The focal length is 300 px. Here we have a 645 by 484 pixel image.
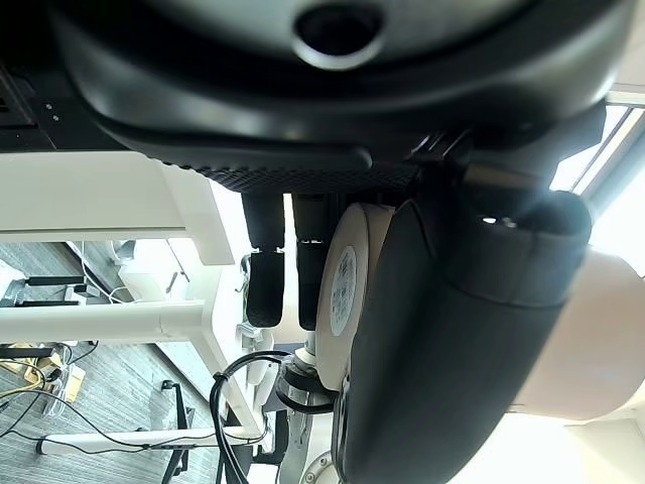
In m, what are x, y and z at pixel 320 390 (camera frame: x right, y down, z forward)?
(-0.011, 0.092, 0.208)

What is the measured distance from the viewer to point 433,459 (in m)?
0.066

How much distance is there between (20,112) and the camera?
0.326 ft

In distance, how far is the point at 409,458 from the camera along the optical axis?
6.7 cm

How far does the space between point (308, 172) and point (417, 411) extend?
0.189 ft

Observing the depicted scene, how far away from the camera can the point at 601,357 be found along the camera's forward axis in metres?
0.125

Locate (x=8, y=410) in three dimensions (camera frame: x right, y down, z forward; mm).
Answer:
(-946, 445, 859)

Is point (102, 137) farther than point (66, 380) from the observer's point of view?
No

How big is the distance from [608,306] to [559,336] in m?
0.028

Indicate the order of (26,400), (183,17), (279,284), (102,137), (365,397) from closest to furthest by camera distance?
(183,17) → (365,397) → (102,137) → (279,284) → (26,400)

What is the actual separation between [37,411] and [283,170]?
1389mm

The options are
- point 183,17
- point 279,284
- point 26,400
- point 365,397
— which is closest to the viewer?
point 183,17

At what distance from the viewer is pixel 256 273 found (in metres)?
0.161

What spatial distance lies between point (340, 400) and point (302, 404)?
12.3 cm

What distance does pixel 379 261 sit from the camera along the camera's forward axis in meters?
0.071

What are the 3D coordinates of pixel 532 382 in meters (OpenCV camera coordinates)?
(0.080, 0.052, 0.126)

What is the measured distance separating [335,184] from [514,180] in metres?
0.047

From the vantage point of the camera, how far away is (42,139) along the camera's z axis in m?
0.122

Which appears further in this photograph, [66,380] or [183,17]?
[66,380]

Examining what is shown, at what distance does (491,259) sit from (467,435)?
0.038 meters

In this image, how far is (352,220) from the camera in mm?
111

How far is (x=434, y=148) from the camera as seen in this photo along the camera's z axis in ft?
0.184

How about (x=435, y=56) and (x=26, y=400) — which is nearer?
(x=435, y=56)
